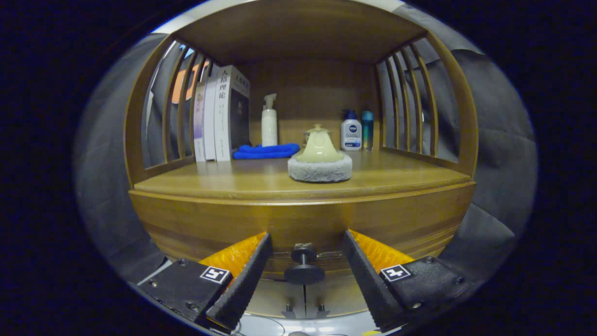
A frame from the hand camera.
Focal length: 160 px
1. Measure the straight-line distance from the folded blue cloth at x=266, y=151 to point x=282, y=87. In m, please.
approx 0.266 metres
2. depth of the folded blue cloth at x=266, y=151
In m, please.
I'd say 0.338 metres.
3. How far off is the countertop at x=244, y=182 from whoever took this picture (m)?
It's about 0.166 metres away.
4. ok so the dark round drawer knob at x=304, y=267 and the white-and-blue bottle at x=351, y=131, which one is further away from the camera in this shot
I think the white-and-blue bottle.
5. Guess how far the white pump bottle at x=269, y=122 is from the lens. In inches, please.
I'd estimate 16.4 inches.
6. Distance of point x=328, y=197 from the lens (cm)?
Estimated at 13.5 centimetres.
